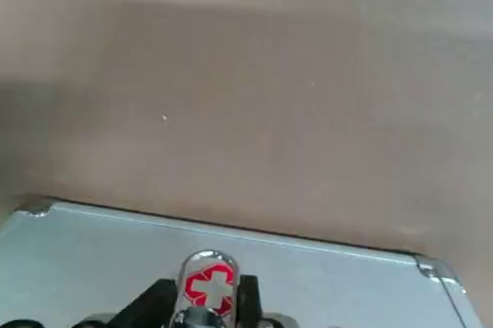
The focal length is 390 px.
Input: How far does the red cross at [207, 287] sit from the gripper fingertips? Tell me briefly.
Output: 1.5 cm, roughly.
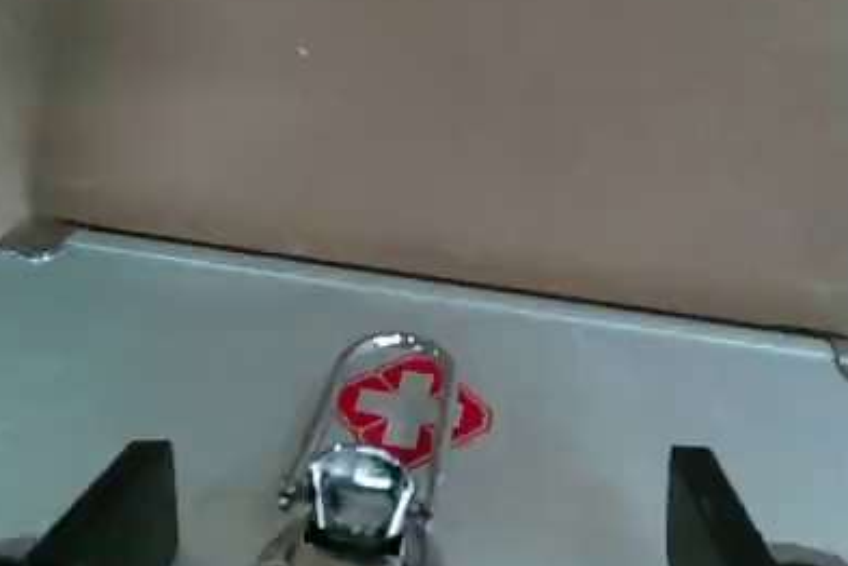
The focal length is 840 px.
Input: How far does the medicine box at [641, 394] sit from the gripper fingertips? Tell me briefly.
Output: 6.0 cm, roughly.
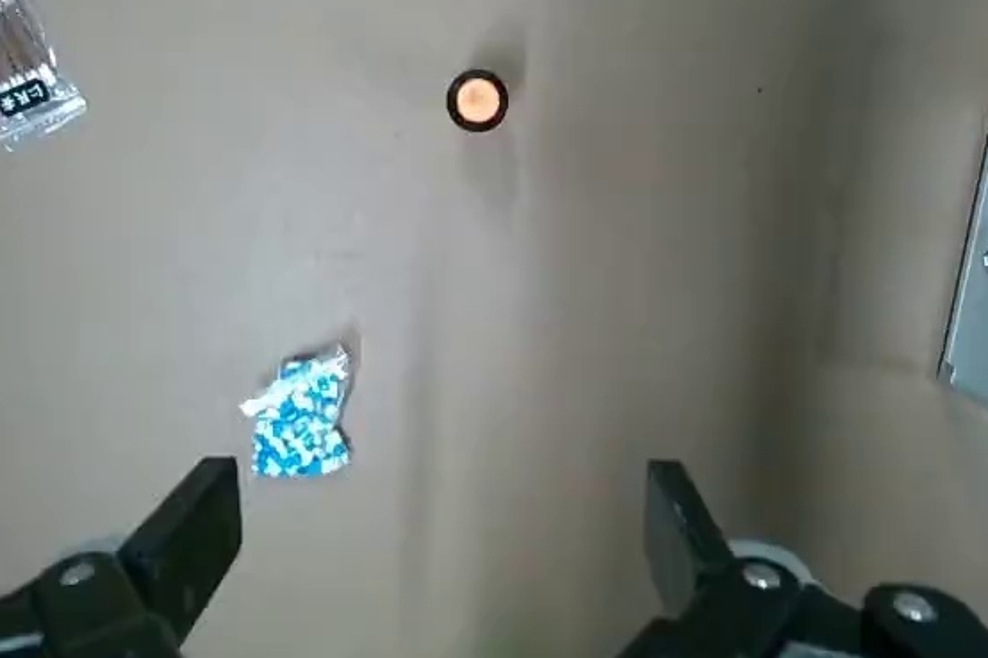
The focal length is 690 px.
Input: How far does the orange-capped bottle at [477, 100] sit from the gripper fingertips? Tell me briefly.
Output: 35.7 cm, roughly.
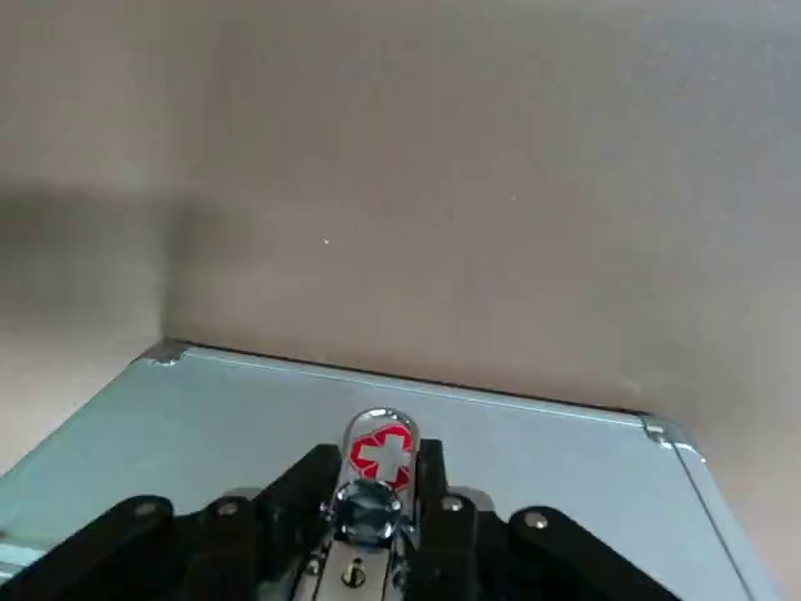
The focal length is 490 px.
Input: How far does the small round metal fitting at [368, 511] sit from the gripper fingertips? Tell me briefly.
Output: 2.7 cm, roughly.
